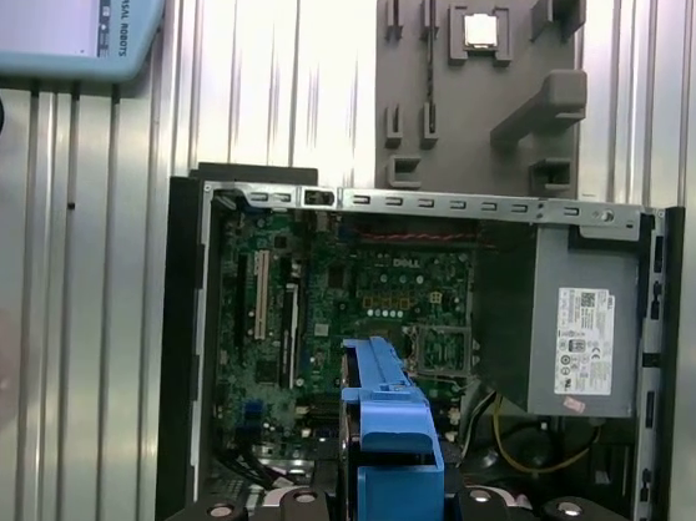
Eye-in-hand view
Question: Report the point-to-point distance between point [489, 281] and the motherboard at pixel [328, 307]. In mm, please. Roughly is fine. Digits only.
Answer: 156

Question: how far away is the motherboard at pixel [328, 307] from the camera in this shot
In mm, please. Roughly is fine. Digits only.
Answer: 489

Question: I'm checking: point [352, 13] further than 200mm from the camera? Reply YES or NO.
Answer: YES

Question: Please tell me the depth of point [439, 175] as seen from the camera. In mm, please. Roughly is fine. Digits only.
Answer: 507

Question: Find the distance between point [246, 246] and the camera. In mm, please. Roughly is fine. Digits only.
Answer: 487

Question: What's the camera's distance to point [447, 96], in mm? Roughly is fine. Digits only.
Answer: 510

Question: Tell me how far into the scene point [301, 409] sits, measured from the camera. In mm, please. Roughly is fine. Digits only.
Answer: 469

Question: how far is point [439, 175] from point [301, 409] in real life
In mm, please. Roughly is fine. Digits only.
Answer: 271

